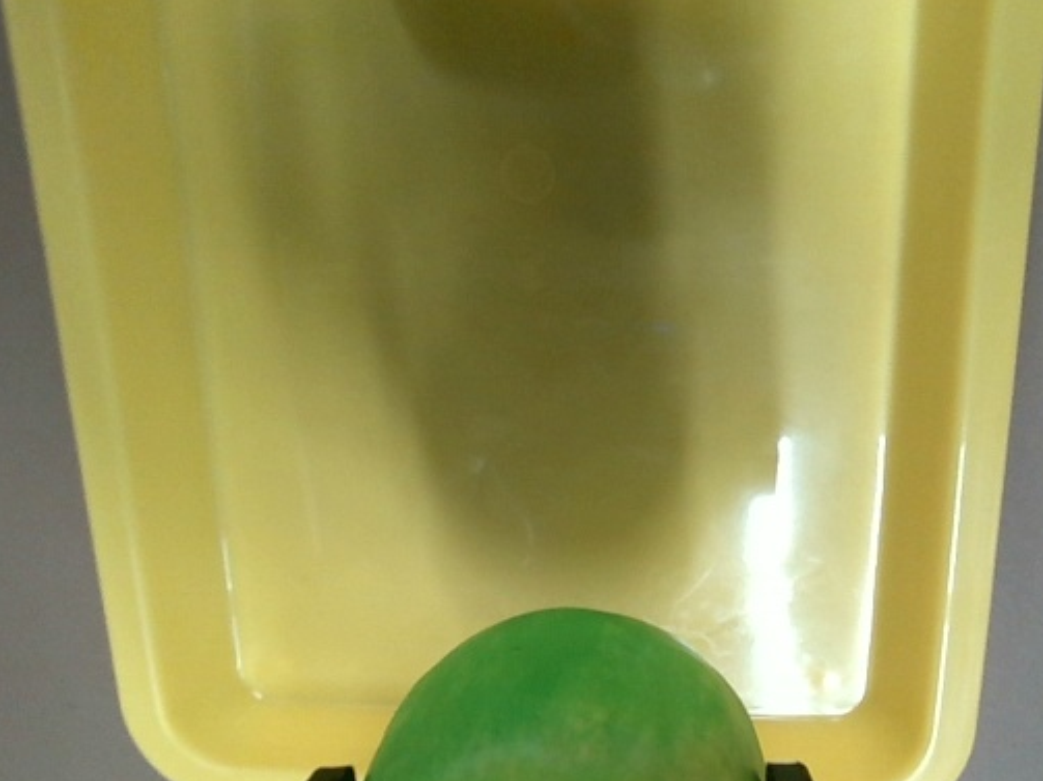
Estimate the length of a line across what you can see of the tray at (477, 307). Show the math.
True span ≈ 26.1 cm
Edges: (73, 414), (1008, 414)
Apparent span = 1008 − 73 = 935 px
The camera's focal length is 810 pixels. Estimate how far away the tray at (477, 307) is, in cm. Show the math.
Depth = focal length × true span ÷ apparent span = 810 × 26.1 ÷ 935 = 22.6 cm
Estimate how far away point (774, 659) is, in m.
0.258
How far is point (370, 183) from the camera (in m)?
0.235
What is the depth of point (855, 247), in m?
0.228
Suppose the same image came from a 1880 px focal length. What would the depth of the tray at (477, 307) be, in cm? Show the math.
Depth = focal length × true span ÷ apparent span = 1880 × 26.1 ÷ 935 = 52.5 cm
